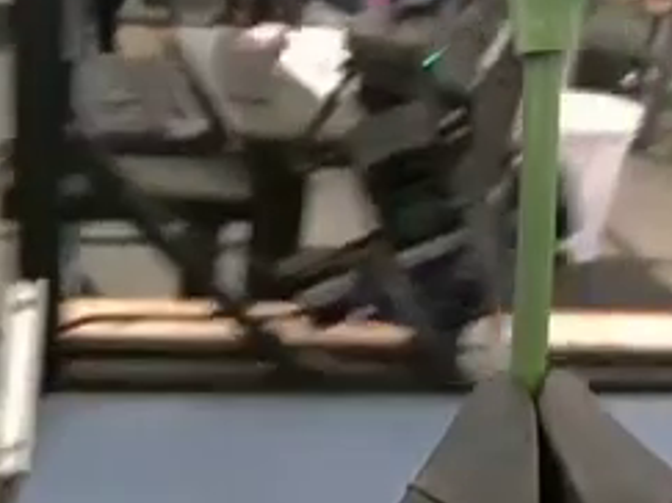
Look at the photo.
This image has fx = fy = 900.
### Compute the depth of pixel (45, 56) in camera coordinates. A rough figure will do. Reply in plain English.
The distance between the lens and pixel (45, 56) is 0.69 m.

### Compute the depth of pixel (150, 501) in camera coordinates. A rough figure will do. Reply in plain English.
The distance between the lens and pixel (150, 501) is 0.69 m.

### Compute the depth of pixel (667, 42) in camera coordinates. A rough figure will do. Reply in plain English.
The distance between the lens and pixel (667, 42) is 4.34 m.

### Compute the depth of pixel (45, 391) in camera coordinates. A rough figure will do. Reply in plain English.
The distance between the lens and pixel (45, 391) is 0.80 m.

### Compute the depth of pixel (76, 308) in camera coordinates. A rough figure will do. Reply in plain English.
The distance between the lens and pixel (76, 308) is 0.89 m.

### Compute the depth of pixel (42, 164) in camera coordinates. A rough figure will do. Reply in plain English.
The distance between the lens and pixel (42, 164) is 0.72 m.

